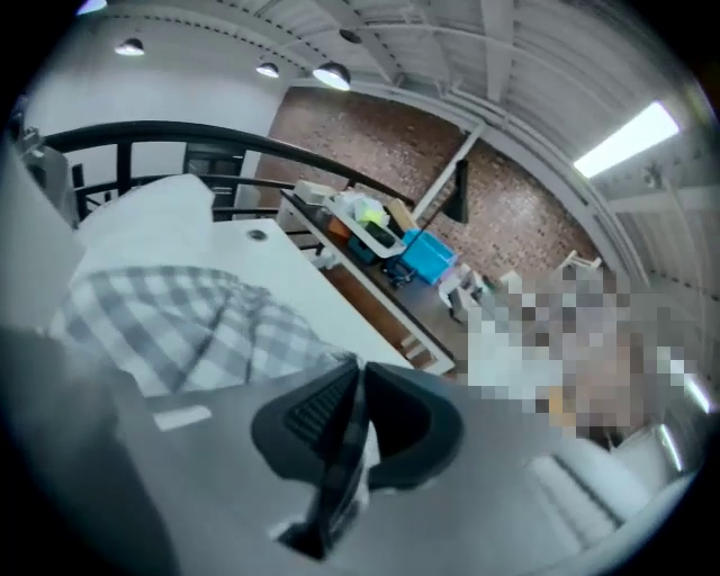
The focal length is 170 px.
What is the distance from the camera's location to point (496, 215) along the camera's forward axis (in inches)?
76.13

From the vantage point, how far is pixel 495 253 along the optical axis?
2.063 metres

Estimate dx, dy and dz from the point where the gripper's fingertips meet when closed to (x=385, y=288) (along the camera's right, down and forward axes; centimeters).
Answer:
(9.2, -2.3, 50.9)

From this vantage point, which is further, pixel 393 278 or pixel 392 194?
pixel 392 194

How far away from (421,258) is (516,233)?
7.064 ft

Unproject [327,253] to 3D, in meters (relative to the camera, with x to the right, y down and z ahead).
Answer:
(-0.368, -0.289, 1.799)

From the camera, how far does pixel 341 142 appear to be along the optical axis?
295.1cm

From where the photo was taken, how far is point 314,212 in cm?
79.8

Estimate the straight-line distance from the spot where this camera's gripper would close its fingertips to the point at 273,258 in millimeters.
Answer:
403

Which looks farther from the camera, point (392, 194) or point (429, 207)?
point (429, 207)

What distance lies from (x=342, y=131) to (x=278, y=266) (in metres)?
3.948

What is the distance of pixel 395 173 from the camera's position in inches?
101.26

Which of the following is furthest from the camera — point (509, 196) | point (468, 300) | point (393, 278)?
point (509, 196)

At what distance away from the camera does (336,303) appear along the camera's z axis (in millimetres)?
429

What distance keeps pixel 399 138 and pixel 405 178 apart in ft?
2.426

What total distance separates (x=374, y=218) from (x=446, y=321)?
53.0cm

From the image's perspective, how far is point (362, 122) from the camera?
2.589 m

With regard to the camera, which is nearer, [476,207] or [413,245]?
[413,245]

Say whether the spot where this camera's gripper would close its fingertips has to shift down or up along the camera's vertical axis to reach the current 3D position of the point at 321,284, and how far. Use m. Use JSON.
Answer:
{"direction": "up", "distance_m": 0.043}

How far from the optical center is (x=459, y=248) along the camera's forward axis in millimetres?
2329

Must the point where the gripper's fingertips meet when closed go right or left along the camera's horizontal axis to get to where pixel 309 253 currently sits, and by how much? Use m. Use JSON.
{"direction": "left", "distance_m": 0.526}

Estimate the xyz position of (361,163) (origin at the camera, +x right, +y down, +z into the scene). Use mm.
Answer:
(-7, -2207, 2843)

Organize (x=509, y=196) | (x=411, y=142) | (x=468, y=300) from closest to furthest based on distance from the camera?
(x=468, y=300), (x=509, y=196), (x=411, y=142)

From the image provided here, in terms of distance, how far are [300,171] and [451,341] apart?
4719 millimetres

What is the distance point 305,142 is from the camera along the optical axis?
344.4 centimetres

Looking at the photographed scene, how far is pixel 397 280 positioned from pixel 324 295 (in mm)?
334

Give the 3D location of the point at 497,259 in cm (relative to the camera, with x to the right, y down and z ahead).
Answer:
(195.6, -30.4, 206.0)
